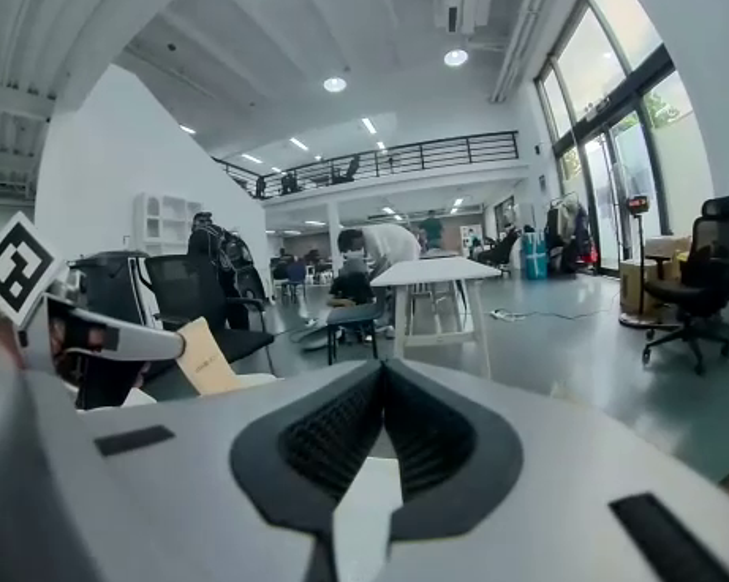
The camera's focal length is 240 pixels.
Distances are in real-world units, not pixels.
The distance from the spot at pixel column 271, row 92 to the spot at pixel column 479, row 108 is 19.0ft.
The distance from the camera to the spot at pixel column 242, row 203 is 14.2ft.
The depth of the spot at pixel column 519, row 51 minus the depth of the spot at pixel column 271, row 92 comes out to -7.7ft.
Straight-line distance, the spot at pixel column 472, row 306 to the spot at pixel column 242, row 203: 15.6ft.
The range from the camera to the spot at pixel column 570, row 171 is 10.4ft.
